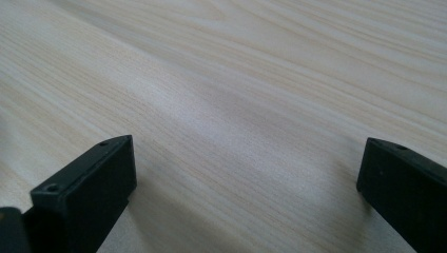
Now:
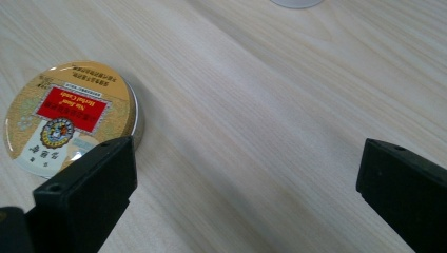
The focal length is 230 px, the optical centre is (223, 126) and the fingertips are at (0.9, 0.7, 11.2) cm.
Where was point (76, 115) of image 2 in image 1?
out of view
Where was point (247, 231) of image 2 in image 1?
out of view
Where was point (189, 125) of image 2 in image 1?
[44, 142]
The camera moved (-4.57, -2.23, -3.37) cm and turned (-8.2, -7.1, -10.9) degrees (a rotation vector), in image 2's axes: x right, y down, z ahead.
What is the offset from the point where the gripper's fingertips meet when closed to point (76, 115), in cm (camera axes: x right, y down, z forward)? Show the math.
Same point in image 1: out of view, so can't triangulate
Depth by eye ≈ 12.5 cm
Right of the camera = (x − centre x) × depth / focal length = (76 − 223) × 12.5 / 230 = -8.0 cm
Down from the camera = (y − centre y) × depth / focal length = (115 − 126) × 12.5 / 230 = -0.6 cm
Offset = (right, down, depth) − fingertips = (-8.0, -0.6, 12.5) − (0.9, 0.7, 11.2) = (-8.9, -1.3, 1.3) cm
Between the fingers? no
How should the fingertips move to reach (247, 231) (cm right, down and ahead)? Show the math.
Same point in image 1: out of view, so can't triangulate
Depth by eye ≈ 12.5 cm
Right of the camera = (x − centre x) × depth / focal length = (247 − 223) × 12.5 / 230 = 1.3 cm
Down from the camera = (y − centre y) × depth / focal length = (231 − 126) × 12.5 / 230 = 5.7 cm
Offset = (right, down, depth) − fingertips = (1.3, 5.7, 12.5) − (0.9, 0.7, 11.2) = (0.4, 5.0, 1.3) cm
Between the fingers? no
